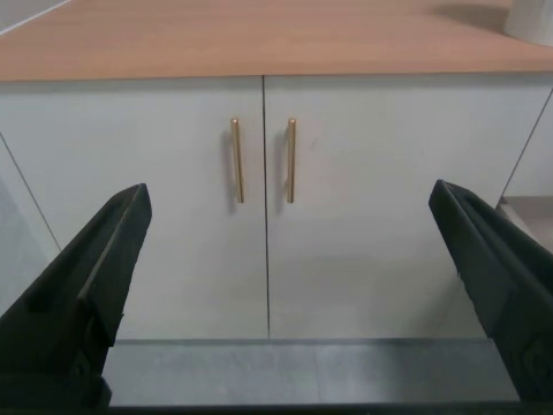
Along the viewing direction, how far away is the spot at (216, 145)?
22.7 inches
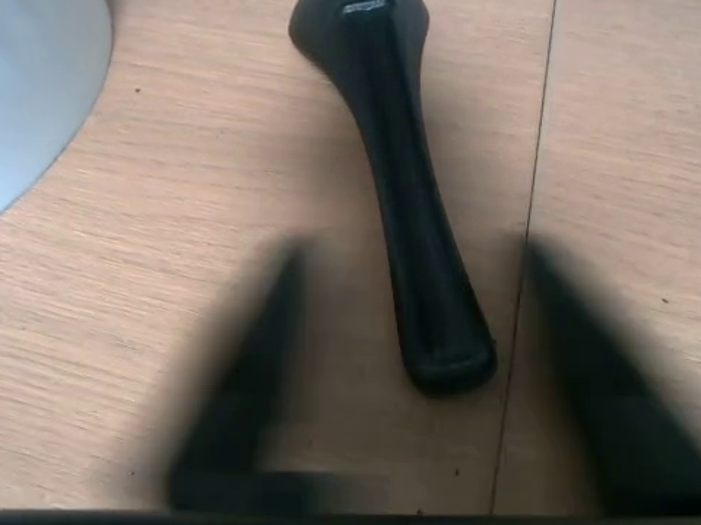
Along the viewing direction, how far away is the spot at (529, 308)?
4.9 inches
